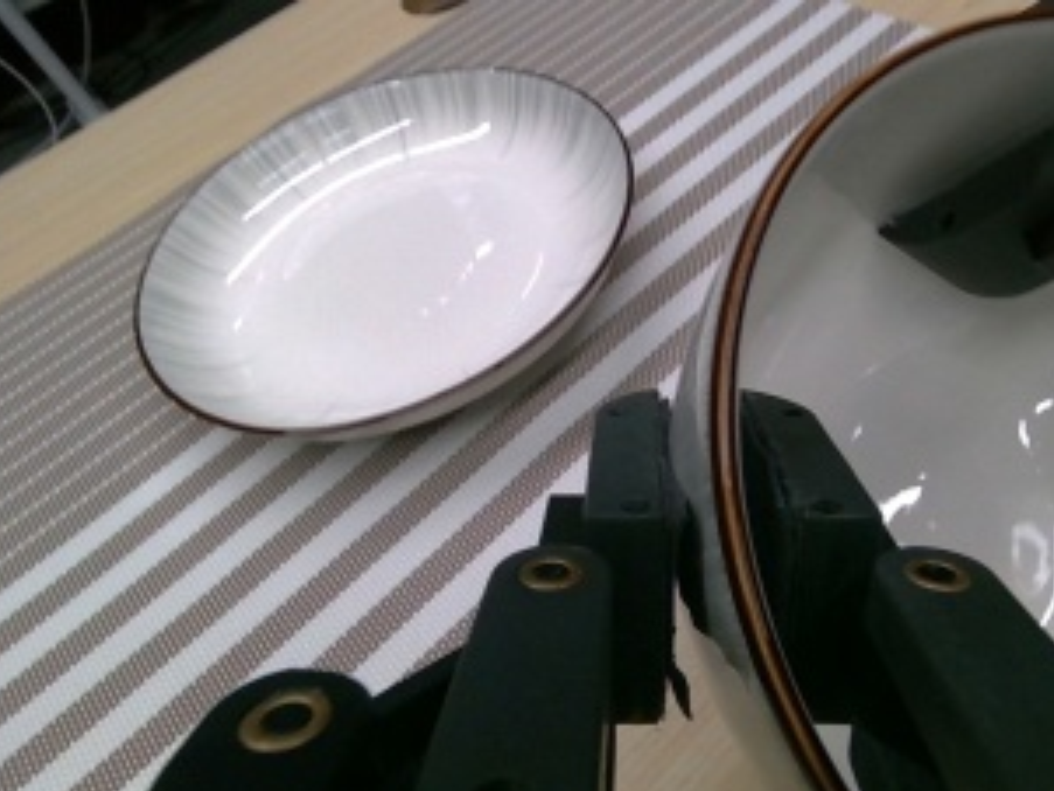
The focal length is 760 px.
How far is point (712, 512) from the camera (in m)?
0.074
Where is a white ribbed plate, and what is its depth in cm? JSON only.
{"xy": [379, 264], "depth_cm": 29.3}
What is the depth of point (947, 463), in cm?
13.8
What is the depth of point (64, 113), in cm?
170.8
